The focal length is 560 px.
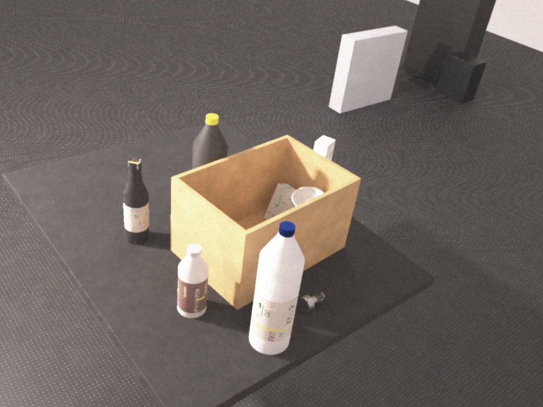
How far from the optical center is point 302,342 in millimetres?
1215

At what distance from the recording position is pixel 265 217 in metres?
1.538

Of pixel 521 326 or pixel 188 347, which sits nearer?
pixel 188 347

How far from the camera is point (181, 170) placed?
1.717m

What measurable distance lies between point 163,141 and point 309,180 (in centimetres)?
59.7

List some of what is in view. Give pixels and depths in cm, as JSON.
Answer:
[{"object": "bottle", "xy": [192, 283], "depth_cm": 117.6}, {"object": "bolt", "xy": [310, 301], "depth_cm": 127.0}]

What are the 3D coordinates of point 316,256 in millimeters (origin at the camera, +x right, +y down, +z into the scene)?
(113, 135, 1414)

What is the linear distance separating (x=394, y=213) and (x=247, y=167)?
1.473 meters

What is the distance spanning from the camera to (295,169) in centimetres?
152.5

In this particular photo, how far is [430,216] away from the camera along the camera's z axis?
2766mm

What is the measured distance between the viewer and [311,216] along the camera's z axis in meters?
1.298

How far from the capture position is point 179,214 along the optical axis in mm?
1320

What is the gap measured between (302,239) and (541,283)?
159.3cm

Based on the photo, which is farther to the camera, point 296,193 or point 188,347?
point 296,193

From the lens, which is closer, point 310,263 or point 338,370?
point 310,263

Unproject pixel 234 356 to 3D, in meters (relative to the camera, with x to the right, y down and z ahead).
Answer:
(-0.077, 0.320, 1.163)

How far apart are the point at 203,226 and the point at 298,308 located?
0.292 meters

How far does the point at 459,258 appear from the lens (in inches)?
99.07
